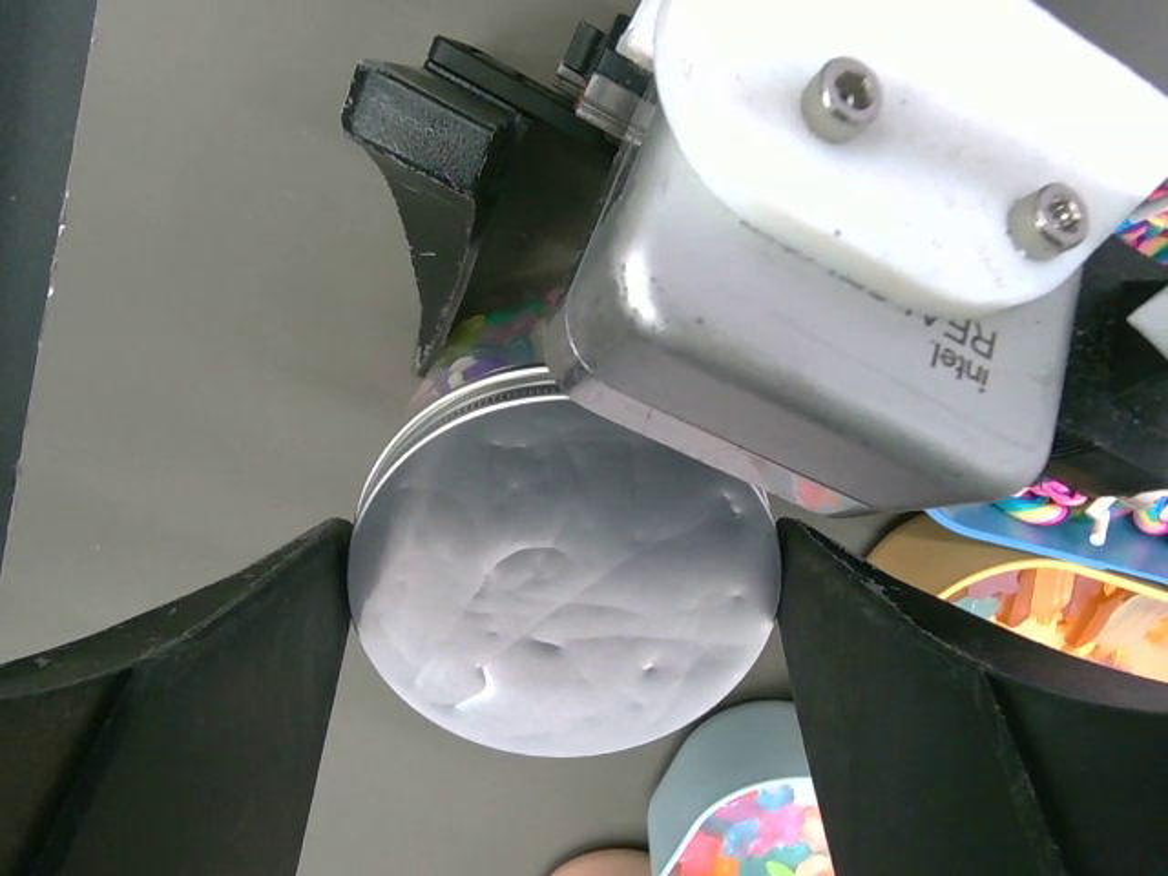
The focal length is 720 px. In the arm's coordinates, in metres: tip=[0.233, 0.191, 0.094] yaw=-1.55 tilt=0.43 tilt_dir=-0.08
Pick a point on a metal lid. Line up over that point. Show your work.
Metal lid: pixel (566, 583)
Going straight down, the gripper lands at: (566, 540)
Offset right in the picture ≈ -0.001 m
Offset up in the picture ≈ -0.001 m
Picture right, in the arm's axes = (cos(yaw), sin(yaw)) = (cos(-1.55), sin(-1.55)) = (0.021, -1.000)
Picture up, in the arm's axes = (-sin(yaw), cos(yaw)) = (1.000, 0.021)
Move = offset right * picture right + offset up * picture up = -0.001 * (0.021, -1.000) + (-0.001) * (1.000, 0.021) = (-0.001, 0.001) m
New position = tip + move = (0.233, 0.191) + (-0.001, 0.001) = (0.232, 0.192) m
Length of the move = sqrt((-0.001)^2 + 0.001^2) = 0.001 m
Already lined up (within 0.02 m)? 0.001 < 0.02, so yes
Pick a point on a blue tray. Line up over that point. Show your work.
Blue tray: pixel (1137, 555)
Going straight down, the gripper lands at: (566, 540)
Offset right in the picture ≈ 0.175 m
Offset up in the picture ≈ -0.040 m
Picture right, in the arm's axes = (cos(yaw), sin(yaw)) = (cos(-1.55), sin(-1.55)) = (0.021, -1.000)
Picture up, in the arm's axes = (-sin(yaw), cos(yaw)) = (1.000, 0.021)
Move = offset right * picture right + offset up * picture up = 0.175 * (0.021, -1.000) + (-0.040) * (1.000, 0.021) = (-0.036, -0.176) m
New position = tip + move = (0.233, 0.191) + (-0.036, -0.176) = (0.197, 0.015) m
Length of the move = sqrt((-0.036)^2 + (-0.176)^2) = 0.180 m
Already lined up (within 0.02 m)? 0.180 >= 0.02, so no
